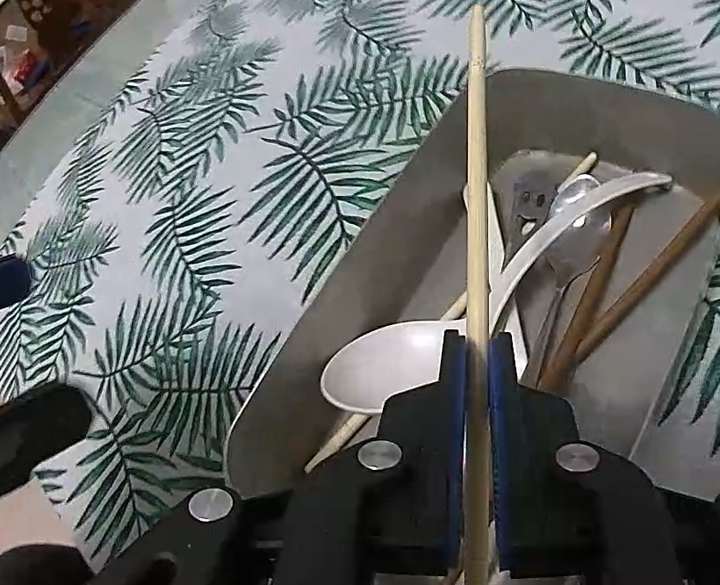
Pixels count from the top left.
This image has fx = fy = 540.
- For this image, determine the depth of pixel x=433, y=91. Use mm. Just the number.
= 311
- Please report the distance between the lens and pixel x=304, y=93. Use mm. Just the number.
= 366
- closest to cam between pixel x=587, y=375 and pixel x=122, y=162?
= pixel x=587, y=375
- How do pixel x=333, y=54 and pixel x=679, y=228 compare, which is closer to the camera?
= pixel x=679, y=228
